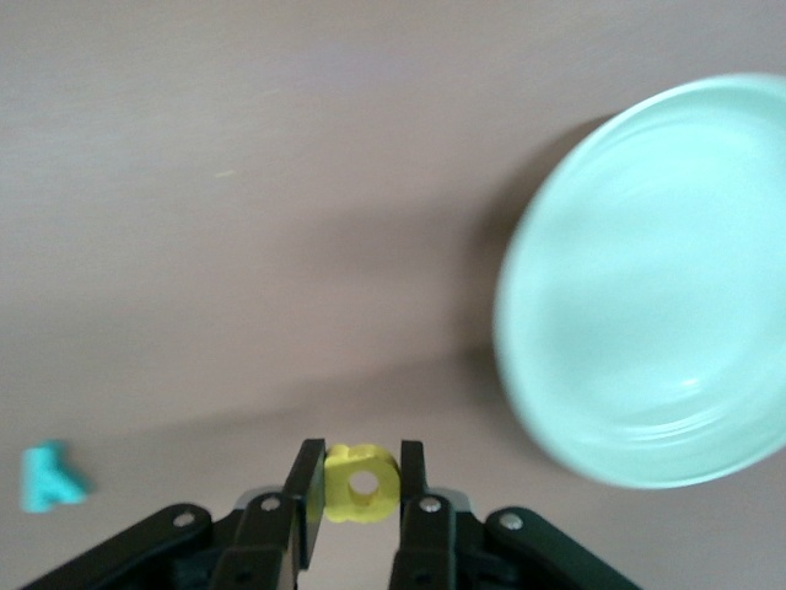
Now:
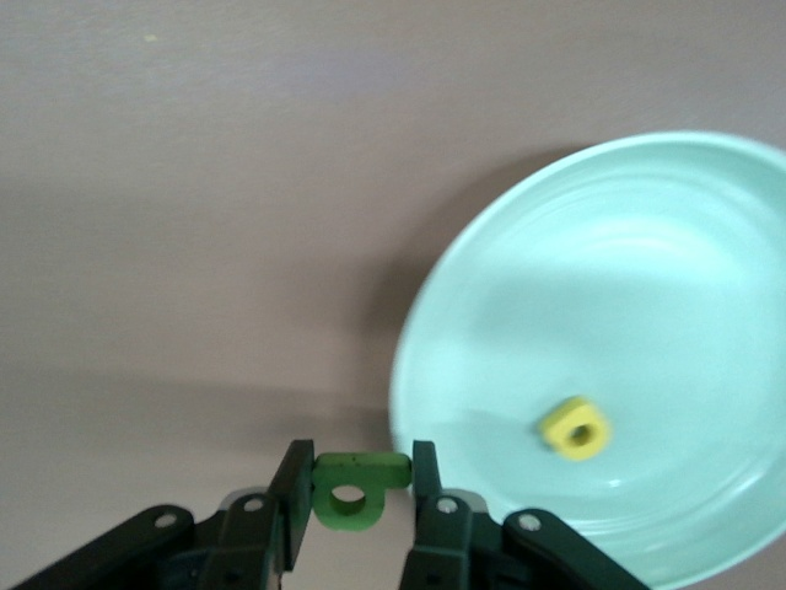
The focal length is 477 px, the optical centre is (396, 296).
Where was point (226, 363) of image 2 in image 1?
[360, 400]
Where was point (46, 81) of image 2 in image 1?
[155, 237]
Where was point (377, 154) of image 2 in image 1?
[423, 194]
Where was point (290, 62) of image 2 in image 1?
[332, 150]
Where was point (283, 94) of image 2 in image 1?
[335, 176]
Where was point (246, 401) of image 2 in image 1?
[384, 424]
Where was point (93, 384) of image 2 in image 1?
[264, 454]
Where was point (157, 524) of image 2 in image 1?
on the gripper
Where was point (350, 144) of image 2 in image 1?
[399, 195]
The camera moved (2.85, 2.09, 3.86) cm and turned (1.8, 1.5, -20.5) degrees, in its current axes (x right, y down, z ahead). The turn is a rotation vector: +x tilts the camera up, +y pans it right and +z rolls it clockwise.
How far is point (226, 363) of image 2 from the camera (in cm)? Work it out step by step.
Same point in image 1: (360, 400)
Lens distortion: small
Corrected for the turn = (360, 400) rotated by (-1.8, -1.5, 20.5) degrees = (310, 394)
Disparity in x = 310 − 226 = 84 px
Pixels from centre = 310 − 396 = -86 px
Depth = (focal length × move right − pixels from centre × move ahead) ÷ disparity = (477 × 2.85 − (-86) × 3.86) ÷ 84 = (1359.45 − (-331.96)) ÷ 84 = 1691.41 ÷ 84 = 20.1 cm
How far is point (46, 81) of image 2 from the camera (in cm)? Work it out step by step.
Same point in image 1: (155, 237)
Lens distortion: small
Corrected for the turn = (155, 237) rotated by (-1.8, -1.5, 20.5) degrees = (175, 168)
Disparity in x = 175 − 46 = 129 px
Pixels from centre = 175 − 396 = -221 px
Depth = (focal length × move right − pixels from centre × move ahead) ÷ disparity = (477 × 2.85 − (-221) × 3.86) ÷ 129 = (1359.45 − (-853.06)) ÷ 129 = 2212.51 ÷ 129 = 17.2 cm
